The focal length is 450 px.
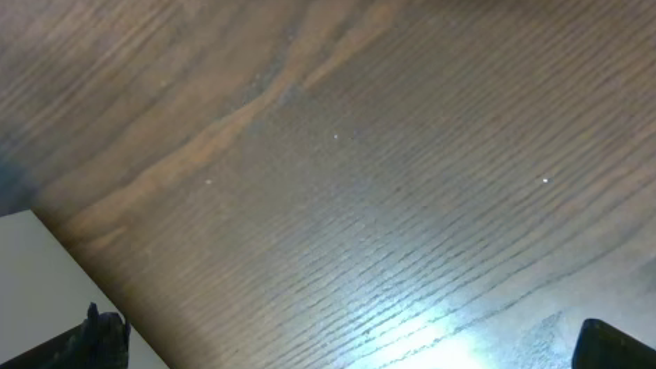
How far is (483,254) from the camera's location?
244mm

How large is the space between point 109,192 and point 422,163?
0.624ft

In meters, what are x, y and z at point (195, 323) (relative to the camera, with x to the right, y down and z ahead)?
(-0.082, 0.087, 0.286)

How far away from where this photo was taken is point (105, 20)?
265mm

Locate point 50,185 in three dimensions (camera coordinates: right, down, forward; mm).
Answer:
(-173, 1, 290)

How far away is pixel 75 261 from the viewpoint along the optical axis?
0.970 ft

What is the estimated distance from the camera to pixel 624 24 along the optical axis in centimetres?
21.2

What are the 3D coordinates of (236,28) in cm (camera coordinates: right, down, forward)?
(-5.0, -8.6, 25.0)

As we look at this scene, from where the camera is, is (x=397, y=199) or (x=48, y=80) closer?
(x=397, y=199)

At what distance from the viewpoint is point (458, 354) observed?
0.256 metres

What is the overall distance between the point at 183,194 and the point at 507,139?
0.187 metres

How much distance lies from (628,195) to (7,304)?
1.065 ft

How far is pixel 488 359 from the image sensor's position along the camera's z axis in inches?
9.97

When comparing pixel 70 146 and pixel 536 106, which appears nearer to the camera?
pixel 536 106

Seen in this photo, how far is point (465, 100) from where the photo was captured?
0.233 metres

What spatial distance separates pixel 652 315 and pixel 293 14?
251mm

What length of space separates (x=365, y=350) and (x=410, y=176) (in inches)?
4.24

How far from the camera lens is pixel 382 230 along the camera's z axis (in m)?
0.253

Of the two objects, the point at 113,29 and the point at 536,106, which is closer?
the point at 536,106

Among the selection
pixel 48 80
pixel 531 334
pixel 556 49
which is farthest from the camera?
pixel 48 80

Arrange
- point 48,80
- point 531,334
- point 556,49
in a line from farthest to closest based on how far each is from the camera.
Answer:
1. point 48,80
2. point 531,334
3. point 556,49

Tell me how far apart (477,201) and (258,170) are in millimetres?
123

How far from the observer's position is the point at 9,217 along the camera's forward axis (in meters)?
0.279
